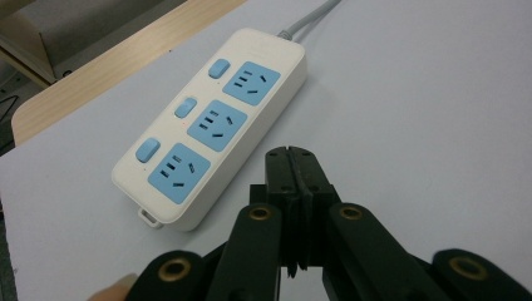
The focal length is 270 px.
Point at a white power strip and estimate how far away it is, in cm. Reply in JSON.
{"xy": [175, 172], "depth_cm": 18.2}
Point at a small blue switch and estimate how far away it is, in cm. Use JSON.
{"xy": [187, 105], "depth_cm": 20.7}
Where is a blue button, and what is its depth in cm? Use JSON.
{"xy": [147, 151], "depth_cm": 19.2}
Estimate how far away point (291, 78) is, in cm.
20.7
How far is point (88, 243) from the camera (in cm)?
20.3
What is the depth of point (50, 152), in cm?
25.4
